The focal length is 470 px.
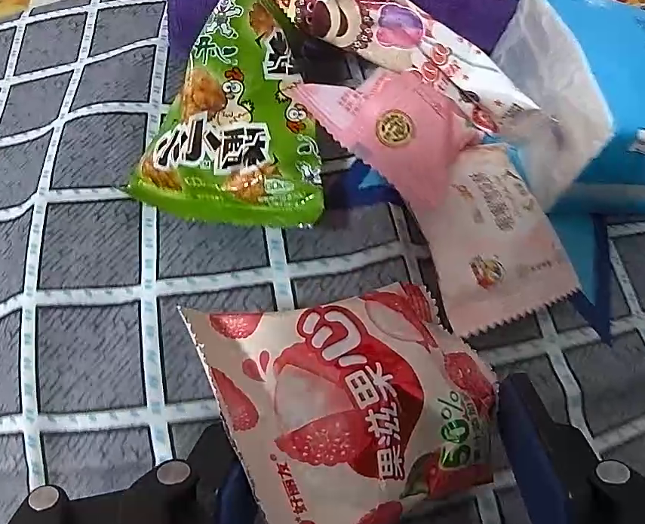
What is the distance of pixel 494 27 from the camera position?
175 mm

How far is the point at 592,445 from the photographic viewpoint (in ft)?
0.396

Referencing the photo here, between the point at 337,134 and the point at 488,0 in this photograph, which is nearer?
the point at 337,134

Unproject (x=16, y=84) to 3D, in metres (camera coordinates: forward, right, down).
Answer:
(0.176, -0.151, -0.084)

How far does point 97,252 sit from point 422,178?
0.352 feet

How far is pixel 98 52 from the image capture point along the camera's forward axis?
0.185 metres

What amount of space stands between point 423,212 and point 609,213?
3.58 inches

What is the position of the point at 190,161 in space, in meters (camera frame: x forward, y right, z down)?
(0.135, -0.041, -0.030)

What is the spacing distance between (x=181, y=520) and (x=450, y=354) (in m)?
0.072

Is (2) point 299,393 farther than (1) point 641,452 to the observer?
No

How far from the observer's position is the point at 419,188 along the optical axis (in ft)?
0.428

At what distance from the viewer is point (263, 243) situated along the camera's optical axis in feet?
0.492

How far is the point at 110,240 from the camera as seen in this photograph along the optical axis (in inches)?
5.74

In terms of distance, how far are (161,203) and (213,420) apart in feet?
0.229

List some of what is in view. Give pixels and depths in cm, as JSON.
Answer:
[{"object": "strawberry snack packet", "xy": [351, 412], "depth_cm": 9.0}]

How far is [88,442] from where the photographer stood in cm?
11.5

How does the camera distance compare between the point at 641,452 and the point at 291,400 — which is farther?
the point at 641,452

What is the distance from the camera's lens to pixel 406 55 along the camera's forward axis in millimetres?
151
